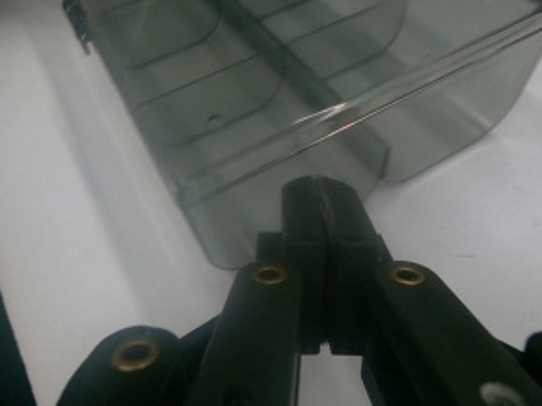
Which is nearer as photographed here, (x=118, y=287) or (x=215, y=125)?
(x=118, y=287)

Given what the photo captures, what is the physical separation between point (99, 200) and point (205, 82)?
0.230 ft

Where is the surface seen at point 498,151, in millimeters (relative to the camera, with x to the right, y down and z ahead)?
(82, -18, 143)

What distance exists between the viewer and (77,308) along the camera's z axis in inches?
4.88

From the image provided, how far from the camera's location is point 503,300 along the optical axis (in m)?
0.113

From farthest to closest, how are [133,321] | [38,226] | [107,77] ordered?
[107,77]
[38,226]
[133,321]

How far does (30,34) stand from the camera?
0.697 feet

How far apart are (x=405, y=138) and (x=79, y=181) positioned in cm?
12.1

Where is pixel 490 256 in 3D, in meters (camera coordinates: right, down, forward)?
(0.067, 0.016, 0.121)

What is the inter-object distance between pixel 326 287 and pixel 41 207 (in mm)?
116

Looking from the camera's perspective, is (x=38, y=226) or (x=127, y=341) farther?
(x=38, y=226)

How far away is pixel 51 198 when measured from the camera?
14.9 cm

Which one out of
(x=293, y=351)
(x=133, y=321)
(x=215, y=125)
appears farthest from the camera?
(x=215, y=125)

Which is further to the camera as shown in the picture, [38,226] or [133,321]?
[38,226]

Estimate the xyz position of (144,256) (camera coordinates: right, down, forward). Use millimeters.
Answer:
(-41, 17, 132)

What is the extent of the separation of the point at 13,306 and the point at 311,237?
101 millimetres

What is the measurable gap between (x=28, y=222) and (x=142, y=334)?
105 millimetres

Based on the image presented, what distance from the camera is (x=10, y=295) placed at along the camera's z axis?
0.128 metres

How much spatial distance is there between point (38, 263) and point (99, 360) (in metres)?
0.093

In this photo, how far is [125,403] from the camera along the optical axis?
50 mm

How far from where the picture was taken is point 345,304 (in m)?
0.077

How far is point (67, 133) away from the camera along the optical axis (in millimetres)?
167

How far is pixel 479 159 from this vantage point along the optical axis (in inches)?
5.58
